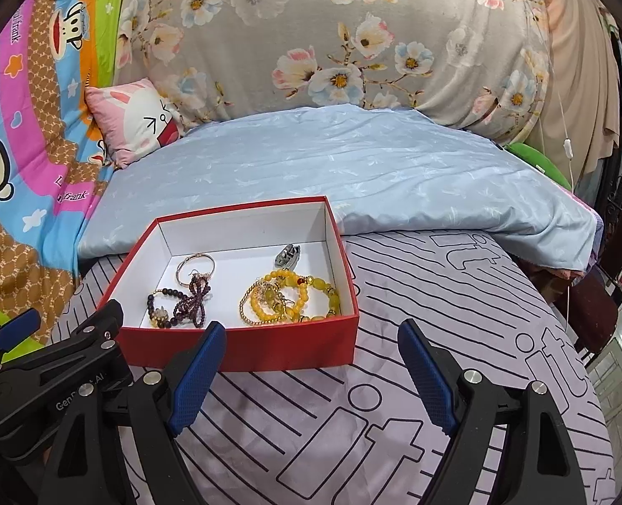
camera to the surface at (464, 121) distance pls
34.5 in
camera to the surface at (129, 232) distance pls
13.0 in
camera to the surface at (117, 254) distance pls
13.6 in
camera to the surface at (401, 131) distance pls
30.2 in
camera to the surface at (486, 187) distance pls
16.5 in
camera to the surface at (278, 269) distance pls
11.0 in
